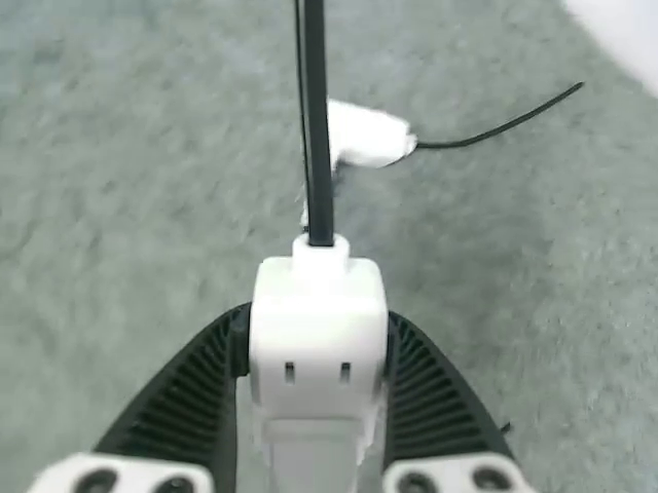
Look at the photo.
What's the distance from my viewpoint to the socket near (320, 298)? 11.3 cm
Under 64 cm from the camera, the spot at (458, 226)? yes
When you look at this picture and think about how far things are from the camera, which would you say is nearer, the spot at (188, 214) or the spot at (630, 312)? the spot at (188, 214)
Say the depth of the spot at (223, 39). 23.8 cm
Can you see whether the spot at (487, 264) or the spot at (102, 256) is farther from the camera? the spot at (487, 264)
